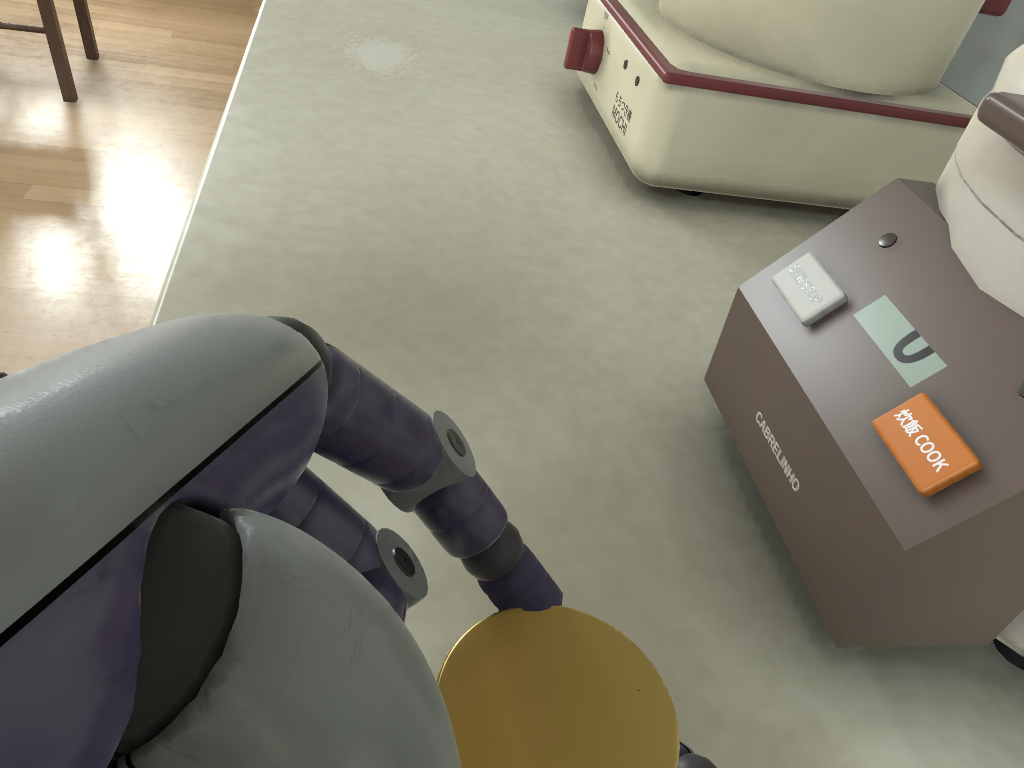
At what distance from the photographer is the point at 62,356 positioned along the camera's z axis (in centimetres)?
9.4

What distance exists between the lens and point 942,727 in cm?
29.1

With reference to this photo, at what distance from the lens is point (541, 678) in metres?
0.175

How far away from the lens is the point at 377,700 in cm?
8.3

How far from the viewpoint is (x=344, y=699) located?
0.080 m

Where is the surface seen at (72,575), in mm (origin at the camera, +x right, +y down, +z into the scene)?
(-35, 15, 64)

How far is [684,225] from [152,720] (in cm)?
54.7

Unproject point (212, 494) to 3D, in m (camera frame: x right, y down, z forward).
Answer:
(-0.033, 0.012, 0.087)

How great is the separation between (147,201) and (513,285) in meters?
1.900

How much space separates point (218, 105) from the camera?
8.503 feet

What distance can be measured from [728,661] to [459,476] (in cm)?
17.4

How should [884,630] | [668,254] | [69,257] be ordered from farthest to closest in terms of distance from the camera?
[69,257] → [668,254] → [884,630]

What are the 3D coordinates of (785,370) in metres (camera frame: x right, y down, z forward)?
(0.111, -0.005, 0.321)

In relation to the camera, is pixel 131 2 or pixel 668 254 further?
pixel 131 2

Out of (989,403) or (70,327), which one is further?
(70,327)

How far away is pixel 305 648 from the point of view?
3.10 inches

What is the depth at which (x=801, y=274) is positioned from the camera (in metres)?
0.335

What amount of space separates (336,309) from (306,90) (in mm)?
303

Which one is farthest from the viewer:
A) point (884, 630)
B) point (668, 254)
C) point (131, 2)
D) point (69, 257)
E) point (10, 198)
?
point (131, 2)

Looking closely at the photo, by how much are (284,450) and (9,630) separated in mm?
50

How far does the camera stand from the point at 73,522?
6.7 centimetres

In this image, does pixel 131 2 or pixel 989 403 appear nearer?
pixel 989 403

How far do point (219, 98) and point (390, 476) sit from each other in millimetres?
2818
